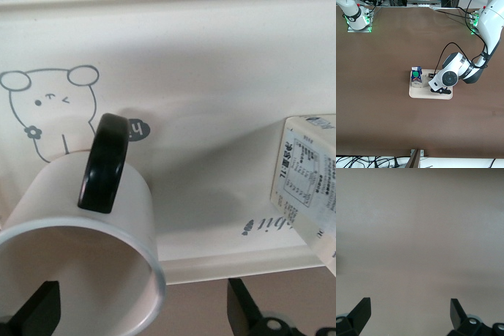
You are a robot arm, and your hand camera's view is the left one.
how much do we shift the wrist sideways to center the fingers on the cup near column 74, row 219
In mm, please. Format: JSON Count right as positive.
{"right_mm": -28}
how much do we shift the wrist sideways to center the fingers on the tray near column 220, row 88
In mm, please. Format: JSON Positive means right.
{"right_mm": 47}
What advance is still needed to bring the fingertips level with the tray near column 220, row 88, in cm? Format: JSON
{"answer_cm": 2.9}
